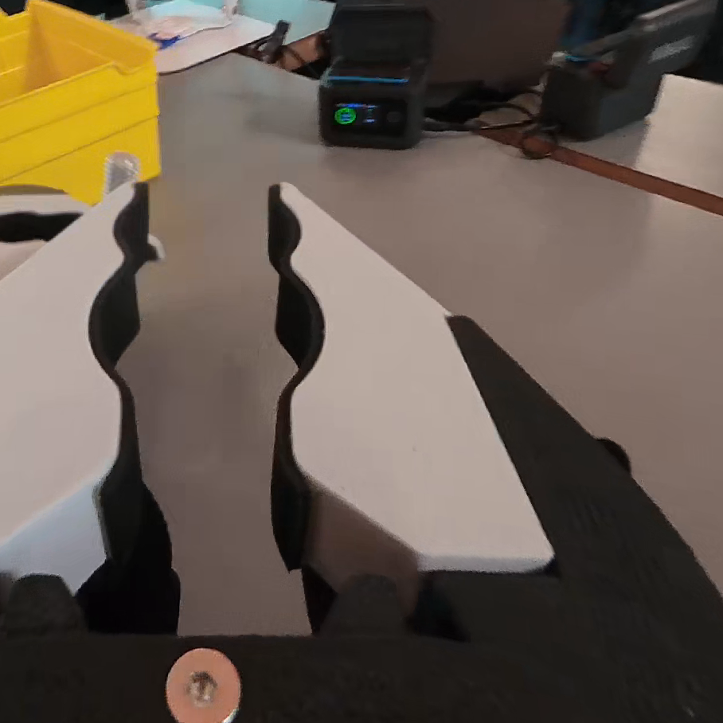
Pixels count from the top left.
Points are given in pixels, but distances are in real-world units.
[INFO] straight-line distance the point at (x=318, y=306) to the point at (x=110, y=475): 1.6 inches.
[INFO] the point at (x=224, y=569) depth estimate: 10.1 inches.
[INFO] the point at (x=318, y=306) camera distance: 3.9 inches.
